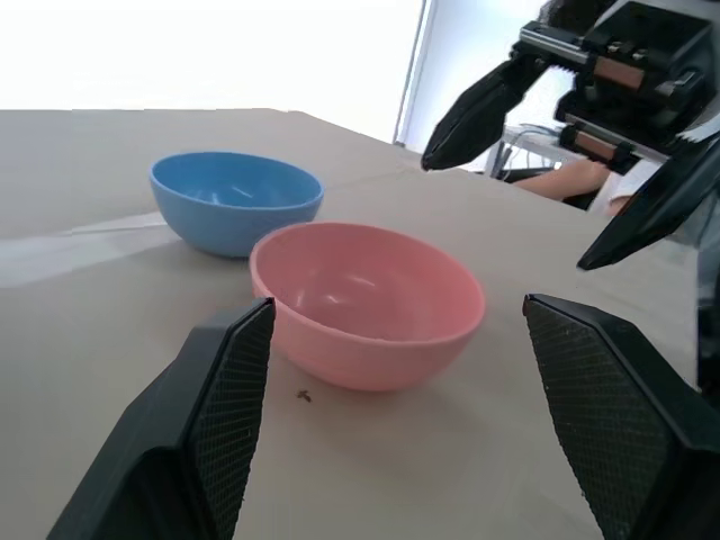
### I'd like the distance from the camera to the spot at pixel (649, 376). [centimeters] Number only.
6.5

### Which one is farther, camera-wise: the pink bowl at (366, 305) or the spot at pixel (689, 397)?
pink bowl at (366, 305)

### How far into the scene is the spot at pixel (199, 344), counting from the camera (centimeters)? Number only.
7.4

